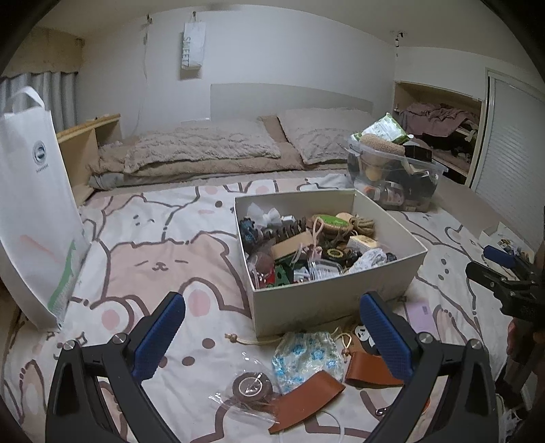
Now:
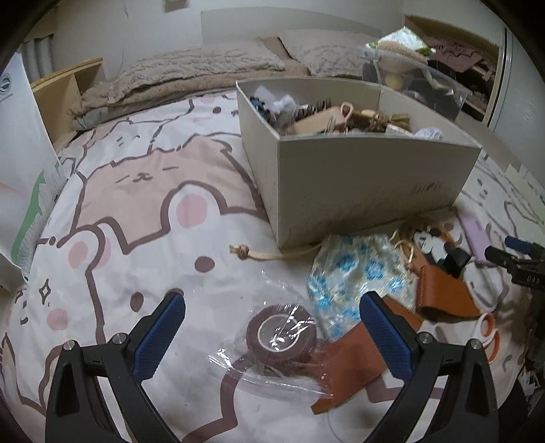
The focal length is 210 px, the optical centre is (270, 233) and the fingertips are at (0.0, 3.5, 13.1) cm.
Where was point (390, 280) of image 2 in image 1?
[328, 360]
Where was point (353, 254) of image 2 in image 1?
[303, 344]
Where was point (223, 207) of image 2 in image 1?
[221, 304]
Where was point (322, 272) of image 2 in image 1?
[281, 354]
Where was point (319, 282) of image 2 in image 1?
[279, 360]
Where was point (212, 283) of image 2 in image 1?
[213, 355]
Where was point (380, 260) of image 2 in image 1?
[322, 347]
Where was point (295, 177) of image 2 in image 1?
[264, 306]
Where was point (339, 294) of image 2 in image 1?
[291, 368]
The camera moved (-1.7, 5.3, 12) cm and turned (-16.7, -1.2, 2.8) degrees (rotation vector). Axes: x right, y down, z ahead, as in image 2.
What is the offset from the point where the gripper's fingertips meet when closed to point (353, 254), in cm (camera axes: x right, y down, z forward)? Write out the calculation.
Same point in image 1: (303, 344)
Lens distortion: large, but it has little effect on this depth
With the camera's turn undone = (303, 344) rotated by (16.7, 1.2, -2.8) degrees = (308, 273)
Parallax in x = 308 - 353 = -45 px
Pixels from centre = 308 - 270 = 38 px
Depth = (focal length * move right - pixels from centre * move ahead) / parallax = (210 * (-1.7) - 38 * 12) / (-45) = (-357 - 456) / (-45) = -813 / (-45) = 18.1 cm
Right of the camera ≈ 7.6 cm
Down from the camera ≈ 1.9 cm
Offset = (right, down, depth) - fingertips = (7.6, 1.9, 18.1) - (0.0, 3.5, 13.1) = (7.6, -1.6, 5.0) cm
Is that point where the fingertips would close? no
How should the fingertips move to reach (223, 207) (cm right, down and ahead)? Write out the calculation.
Same point in image 1: (221, 304)
Lens distortion: too large to triangulate
Depth by eye ≈ 24.4 cm
Right of the camera ≈ -5.6 cm
Down from the camera ≈ -3.1 cm
Offset = (right, down, depth) - fingertips = (-5.6, -3.1, 24.4) - (0.0, 3.5, 13.1) = (-5.6, -6.6, 11.3) cm
Is that point where the fingertips would close? no
